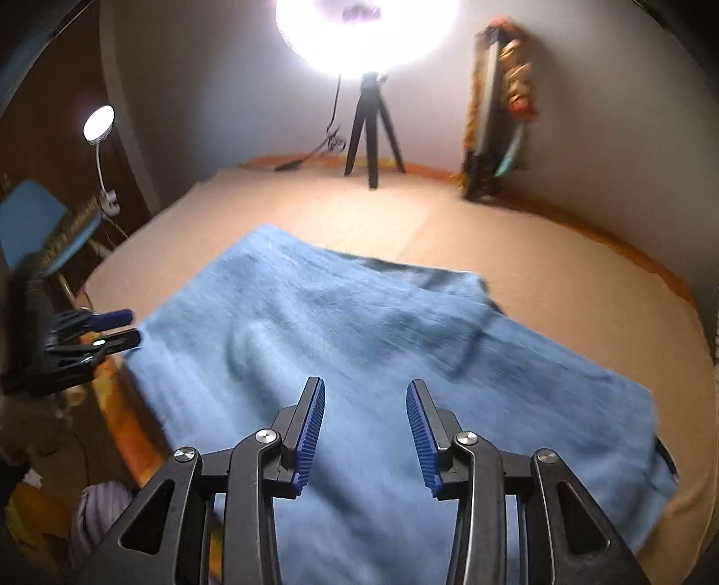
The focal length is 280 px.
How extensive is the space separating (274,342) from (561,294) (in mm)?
309

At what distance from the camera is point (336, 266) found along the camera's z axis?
0.923 ft

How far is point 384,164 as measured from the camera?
48.3 centimetres

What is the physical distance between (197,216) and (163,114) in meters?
0.885

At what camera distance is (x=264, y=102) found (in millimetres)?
541

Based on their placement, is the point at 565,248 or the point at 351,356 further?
the point at 565,248

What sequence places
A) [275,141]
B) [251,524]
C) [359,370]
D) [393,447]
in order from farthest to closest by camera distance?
1. [275,141]
2. [359,370]
3. [393,447]
4. [251,524]

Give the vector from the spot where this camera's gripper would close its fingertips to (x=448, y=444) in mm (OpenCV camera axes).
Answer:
(24, 4, -55)

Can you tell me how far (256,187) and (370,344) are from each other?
441 mm

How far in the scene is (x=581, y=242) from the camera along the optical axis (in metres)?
0.332

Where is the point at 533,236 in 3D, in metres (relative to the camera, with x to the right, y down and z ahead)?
(0.243, -0.105, 0.337)

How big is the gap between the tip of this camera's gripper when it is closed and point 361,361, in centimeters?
7.3

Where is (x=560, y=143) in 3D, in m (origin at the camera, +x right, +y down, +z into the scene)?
(0.331, -0.279, 0.319)

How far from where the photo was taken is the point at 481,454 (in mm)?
67

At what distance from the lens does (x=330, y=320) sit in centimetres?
23.1

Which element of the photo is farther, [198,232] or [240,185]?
[240,185]

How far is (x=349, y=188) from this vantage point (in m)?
0.434

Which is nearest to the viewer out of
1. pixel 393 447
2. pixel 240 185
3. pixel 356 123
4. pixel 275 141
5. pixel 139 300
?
pixel 393 447

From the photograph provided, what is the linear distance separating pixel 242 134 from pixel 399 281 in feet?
2.476

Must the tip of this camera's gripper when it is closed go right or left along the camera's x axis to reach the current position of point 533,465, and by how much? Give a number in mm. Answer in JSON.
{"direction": "right", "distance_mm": 48}

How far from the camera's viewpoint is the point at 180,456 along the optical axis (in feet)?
0.201

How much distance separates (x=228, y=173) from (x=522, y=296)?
0.687 meters

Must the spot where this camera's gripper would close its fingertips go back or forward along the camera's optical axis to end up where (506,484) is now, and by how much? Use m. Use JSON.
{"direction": "back", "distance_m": 0.069}

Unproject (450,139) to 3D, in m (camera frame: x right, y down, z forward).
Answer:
(0.157, -0.308, 0.421)

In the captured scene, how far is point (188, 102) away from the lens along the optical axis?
0.629 metres

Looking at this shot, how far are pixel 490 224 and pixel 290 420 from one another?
1.208 feet

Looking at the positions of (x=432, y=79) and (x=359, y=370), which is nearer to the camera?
(x=359, y=370)
